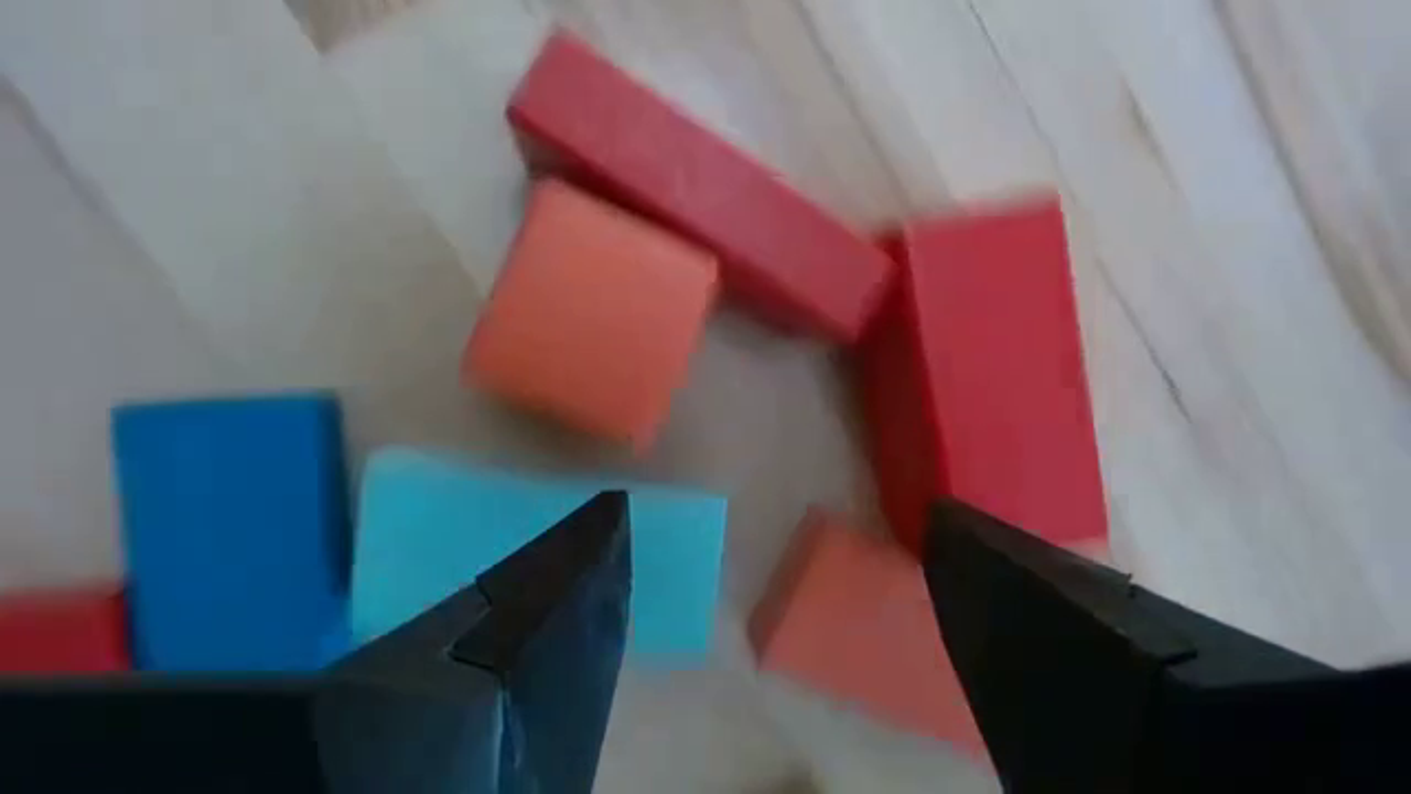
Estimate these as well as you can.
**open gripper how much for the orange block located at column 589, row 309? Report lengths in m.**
0.03 metres

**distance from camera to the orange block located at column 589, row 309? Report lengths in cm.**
10 centimetres

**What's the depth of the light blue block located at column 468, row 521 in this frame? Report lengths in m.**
0.12 metres

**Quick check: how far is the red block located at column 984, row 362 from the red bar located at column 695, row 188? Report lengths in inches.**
2 inches

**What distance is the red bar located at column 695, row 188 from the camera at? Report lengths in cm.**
10 centimetres

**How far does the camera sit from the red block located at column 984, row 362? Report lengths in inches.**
4 inches

